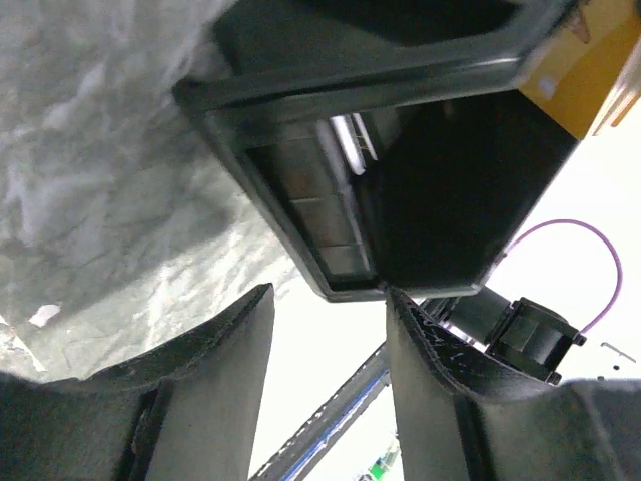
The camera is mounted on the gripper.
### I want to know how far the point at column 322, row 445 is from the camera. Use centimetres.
The camera is 42.6 centimetres from the point at column 322, row 445.

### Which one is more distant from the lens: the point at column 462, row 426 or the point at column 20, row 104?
The point at column 20, row 104 is farther.

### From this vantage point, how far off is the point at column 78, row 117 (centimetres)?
Maybe 10.3 centimetres.

